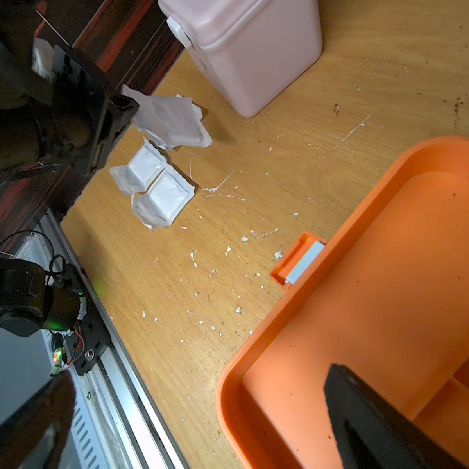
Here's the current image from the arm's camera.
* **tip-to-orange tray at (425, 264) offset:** 13.8 cm to the right, then 0.1 cm up, then 7.3 cm forward
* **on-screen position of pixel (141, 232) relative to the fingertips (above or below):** above
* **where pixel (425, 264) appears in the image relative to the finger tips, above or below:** above
